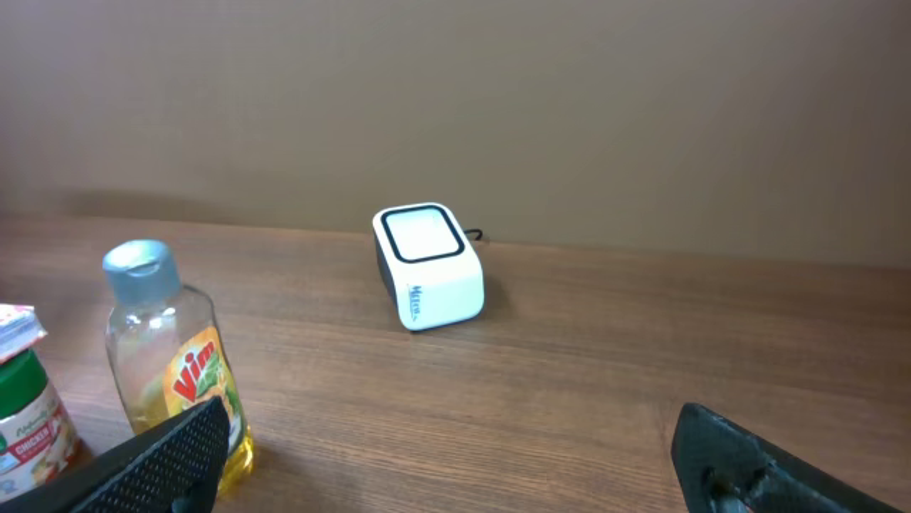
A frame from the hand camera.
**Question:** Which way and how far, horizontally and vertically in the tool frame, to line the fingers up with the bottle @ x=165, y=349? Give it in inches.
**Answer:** Left 6.0 in, down 3.0 in

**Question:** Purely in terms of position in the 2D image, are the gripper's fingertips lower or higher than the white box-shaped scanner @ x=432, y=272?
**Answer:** Lower

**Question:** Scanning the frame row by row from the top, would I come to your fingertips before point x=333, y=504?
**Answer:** Yes

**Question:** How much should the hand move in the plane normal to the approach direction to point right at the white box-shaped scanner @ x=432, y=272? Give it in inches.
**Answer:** Left 0.8 in, down 5.0 in

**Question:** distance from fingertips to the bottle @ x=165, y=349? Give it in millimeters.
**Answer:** 214 mm

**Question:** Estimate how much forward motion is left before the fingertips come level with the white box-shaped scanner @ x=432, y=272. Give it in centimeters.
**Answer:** 32.1 cm

